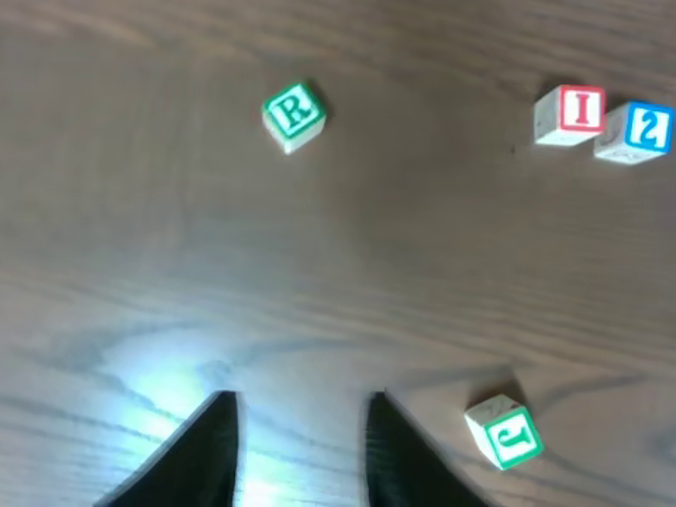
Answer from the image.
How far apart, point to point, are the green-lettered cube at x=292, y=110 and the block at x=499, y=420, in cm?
~22.8 cm
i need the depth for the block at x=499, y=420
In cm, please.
~27.8 cm
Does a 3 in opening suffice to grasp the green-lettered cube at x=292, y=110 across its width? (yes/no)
Yes
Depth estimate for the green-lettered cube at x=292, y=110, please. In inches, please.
~11.1 in
